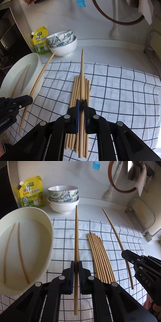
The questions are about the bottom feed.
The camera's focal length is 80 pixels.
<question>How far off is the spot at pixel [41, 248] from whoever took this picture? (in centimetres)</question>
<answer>20.0 cm</answer>
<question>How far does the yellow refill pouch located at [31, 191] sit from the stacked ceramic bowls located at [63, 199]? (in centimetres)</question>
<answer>19.8 cm</answer>
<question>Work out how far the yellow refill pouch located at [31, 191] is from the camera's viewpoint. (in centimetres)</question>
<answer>25.0 cm</answer>
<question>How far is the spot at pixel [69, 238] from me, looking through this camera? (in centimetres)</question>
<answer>25.9 cm</answer>
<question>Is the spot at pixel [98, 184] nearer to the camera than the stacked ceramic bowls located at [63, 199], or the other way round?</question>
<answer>The stacked ceramic bowls located at [63, 199]</answer>
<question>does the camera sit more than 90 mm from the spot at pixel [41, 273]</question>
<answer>Yes</answer>
